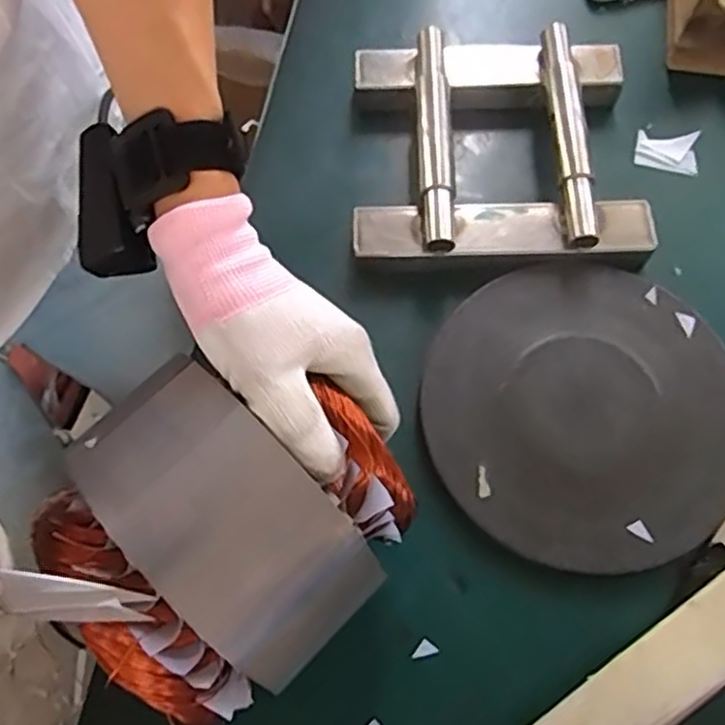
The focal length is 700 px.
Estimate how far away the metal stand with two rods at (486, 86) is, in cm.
49.3
